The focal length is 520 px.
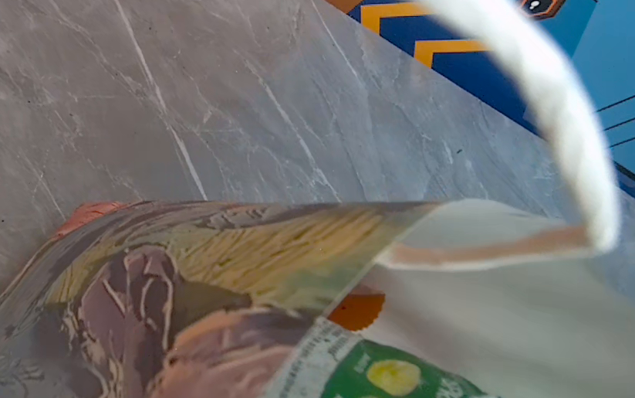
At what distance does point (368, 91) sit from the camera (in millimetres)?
600

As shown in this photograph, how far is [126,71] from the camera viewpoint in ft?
1.33

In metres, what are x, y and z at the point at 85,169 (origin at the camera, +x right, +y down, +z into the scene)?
(-0.169, -0.020, 0.356)

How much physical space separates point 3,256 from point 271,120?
0.895ft

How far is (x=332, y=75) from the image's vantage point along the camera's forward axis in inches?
22.52

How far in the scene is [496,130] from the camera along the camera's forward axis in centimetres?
72.7

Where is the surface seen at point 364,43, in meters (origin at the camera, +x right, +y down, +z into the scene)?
(0.046, -0.164, 0.624)

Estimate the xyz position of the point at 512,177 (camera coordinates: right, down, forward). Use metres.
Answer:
(0.211, -0.026, 0.713)

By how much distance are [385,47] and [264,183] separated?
262 millimetres

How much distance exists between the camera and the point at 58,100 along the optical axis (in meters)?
0.36

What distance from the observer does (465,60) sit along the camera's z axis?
70.6 centimetres

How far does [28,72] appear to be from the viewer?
34.4cm

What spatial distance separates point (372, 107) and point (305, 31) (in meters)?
0.10

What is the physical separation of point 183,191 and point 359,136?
22.2 cm

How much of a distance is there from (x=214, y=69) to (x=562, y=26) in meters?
0.41

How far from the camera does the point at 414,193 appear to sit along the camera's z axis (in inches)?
23.36

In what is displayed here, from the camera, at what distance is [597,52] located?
0.71 meters
